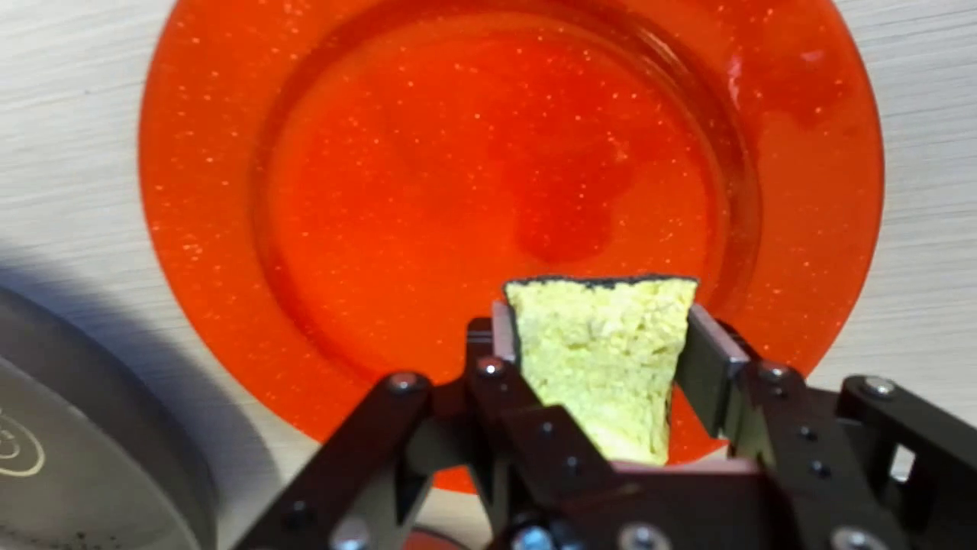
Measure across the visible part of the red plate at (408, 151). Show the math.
True size ≈ 27.0 cm
Edges: (147, 219), (879, 219)
Size in pixels = 879 − 147 = 732 px
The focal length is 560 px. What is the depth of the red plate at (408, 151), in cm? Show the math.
Depth = focal length × true size / size in pixels = 560 × 27.0 / 732 = 20.7 cm
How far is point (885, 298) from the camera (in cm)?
22.5
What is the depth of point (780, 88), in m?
0.18
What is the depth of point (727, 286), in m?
0.22
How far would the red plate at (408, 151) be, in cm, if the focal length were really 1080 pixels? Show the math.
Depth = focal length × true size / size in pixels = 1080 × 27.0 / 732 = 39.8 cm
